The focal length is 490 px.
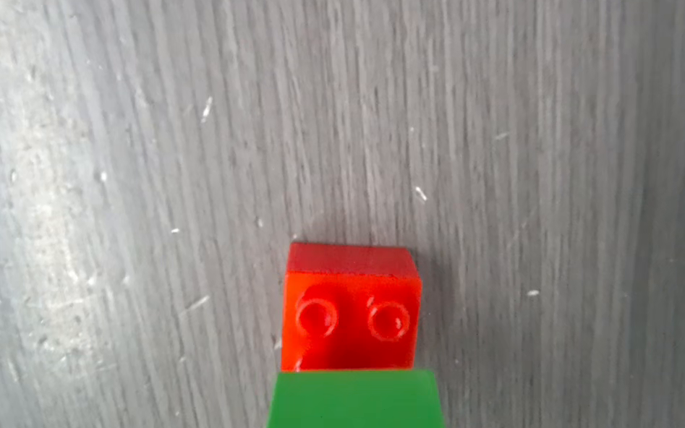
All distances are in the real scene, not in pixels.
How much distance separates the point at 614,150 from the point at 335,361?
8.7cm

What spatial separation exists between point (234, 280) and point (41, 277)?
0.048m

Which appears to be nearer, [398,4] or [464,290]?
[398,4]

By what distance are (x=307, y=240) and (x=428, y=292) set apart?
0.036m

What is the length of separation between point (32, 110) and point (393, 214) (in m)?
0.090

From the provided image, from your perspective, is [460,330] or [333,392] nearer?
[333,392]

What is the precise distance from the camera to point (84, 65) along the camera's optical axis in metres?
0.116

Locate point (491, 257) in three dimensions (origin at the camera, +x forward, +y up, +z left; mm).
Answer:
(130, -11, -41)

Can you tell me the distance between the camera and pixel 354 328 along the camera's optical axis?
10.9cm

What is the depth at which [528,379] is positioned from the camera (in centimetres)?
14.0

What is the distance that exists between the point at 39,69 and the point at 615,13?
138mm

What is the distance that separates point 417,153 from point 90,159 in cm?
8.0

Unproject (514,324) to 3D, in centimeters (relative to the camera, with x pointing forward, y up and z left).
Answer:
(13.6, -2.9, -4.9)

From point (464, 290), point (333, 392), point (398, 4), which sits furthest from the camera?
point (464, 290)

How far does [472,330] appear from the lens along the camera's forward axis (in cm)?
13.6

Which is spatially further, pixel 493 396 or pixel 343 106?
pixel 493 396

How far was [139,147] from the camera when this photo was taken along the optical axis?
0.398 feet

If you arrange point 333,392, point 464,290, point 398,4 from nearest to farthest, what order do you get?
point 333,392, point 398,4, point 464,290

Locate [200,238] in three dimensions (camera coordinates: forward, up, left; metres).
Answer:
(0.128, -0.006, 0.036)

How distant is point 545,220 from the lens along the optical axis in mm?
127

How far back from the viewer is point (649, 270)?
0.132 meters

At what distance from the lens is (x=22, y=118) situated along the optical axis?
4.69 inches

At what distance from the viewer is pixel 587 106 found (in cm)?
11.9
